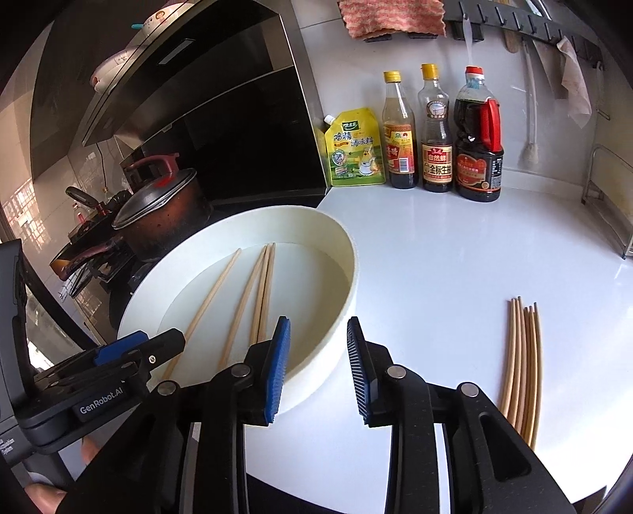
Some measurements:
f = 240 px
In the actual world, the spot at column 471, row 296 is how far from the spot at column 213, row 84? Approximately 652 mm.
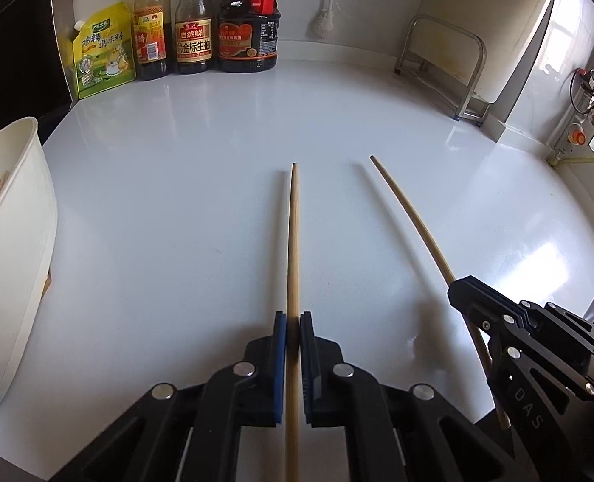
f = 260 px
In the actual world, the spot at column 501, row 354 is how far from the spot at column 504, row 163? Approximately 383 mm.
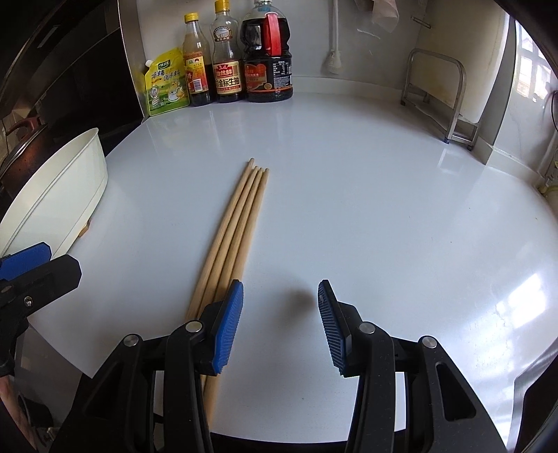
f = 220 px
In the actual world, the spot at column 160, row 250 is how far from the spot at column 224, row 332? Approximately 113 mm.
